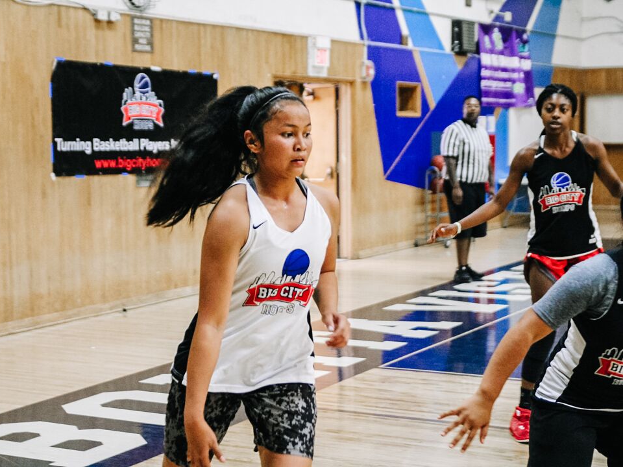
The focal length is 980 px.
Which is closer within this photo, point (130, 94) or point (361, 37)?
point (130, 94)

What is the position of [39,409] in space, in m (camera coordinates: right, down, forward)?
(-1.50, 0.97, 5.40)

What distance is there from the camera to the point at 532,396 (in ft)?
9.99

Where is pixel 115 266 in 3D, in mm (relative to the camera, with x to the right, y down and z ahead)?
(-1722, 293, 8583)

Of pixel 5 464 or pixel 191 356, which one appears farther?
pixel 5 464

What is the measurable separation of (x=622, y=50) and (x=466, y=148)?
8986mm

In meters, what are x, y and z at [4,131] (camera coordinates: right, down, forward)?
(-2.35, -0.78, 7.50)

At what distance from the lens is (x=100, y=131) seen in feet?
27.4

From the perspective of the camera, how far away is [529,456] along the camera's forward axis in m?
2.90

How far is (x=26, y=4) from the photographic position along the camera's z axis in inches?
299

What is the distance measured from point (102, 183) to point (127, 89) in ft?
2.85

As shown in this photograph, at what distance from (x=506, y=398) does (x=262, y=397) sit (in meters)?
2.99

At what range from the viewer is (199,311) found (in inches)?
103

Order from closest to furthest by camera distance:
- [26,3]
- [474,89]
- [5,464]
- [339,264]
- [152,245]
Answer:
1. [5,464]
2. [26,3]
3. [152,245]
4. [339,264]
5. [474,89]

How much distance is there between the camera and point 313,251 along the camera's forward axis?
9.29ft

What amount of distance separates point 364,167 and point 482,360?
5.90m

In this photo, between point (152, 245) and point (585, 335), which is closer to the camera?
point (585, 335)

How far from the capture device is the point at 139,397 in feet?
18.4

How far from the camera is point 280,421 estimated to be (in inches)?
110

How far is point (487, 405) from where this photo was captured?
2591 mm

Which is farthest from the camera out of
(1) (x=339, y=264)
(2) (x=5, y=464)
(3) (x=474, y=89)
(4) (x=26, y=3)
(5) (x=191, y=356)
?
(3) (x=474, y=89)

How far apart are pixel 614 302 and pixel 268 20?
26.2ft

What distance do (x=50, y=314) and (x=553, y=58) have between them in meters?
12.0
